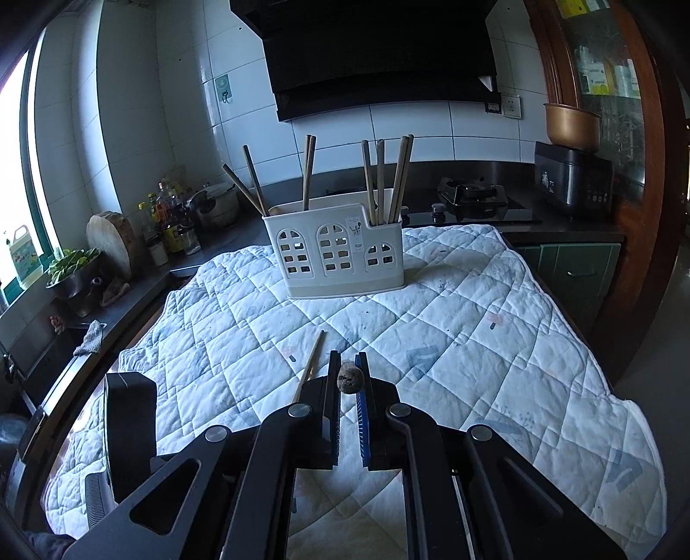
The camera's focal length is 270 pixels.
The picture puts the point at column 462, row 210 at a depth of 73.2 centimetres.
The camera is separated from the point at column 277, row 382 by 28.8 centimetres.
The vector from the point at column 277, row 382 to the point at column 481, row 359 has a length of 23.2 centimetres.
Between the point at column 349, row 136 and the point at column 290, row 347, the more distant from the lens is the point at column 349, row 136.
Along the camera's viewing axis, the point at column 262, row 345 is 34.8 centimetres out.
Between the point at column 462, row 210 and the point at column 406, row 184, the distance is 35.9 centimetres.
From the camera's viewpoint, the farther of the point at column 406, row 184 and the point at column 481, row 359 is the point at column 406, row 184.
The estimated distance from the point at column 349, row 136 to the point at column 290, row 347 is 95.0 centimetres.
